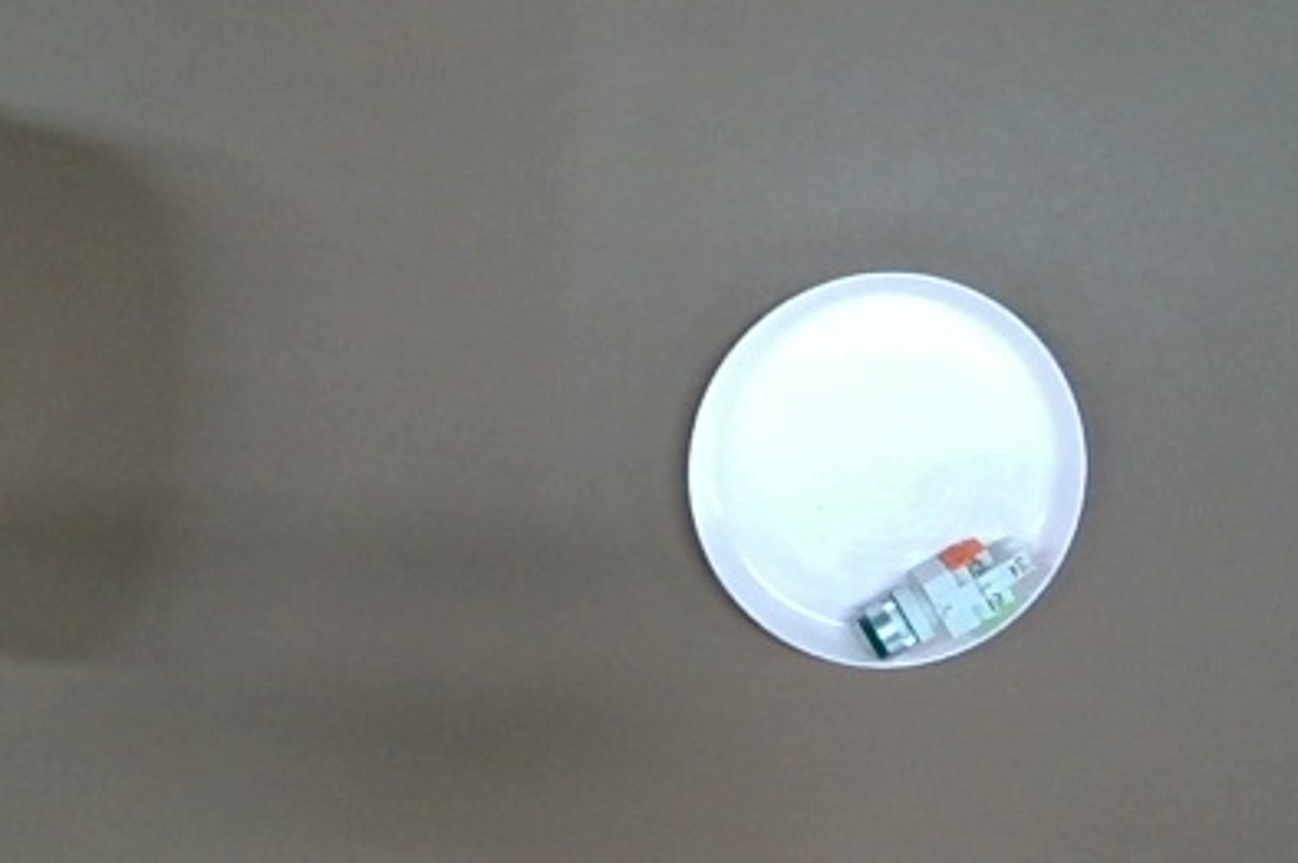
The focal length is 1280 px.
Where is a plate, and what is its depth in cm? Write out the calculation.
Pixel: (891, 423)
Edge pixels: (690, 471), (1085, 471)
Size in the image = 1085 - 690 = 395 px
Physical size ≈ 18.5 cm
Distance from the camera = focal length × physical size / size in the image = 1280 × 18.5 / 395 = 59.9 cm
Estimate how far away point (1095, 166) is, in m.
0.586
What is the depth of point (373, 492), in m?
0.614
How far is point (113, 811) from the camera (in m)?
0.637
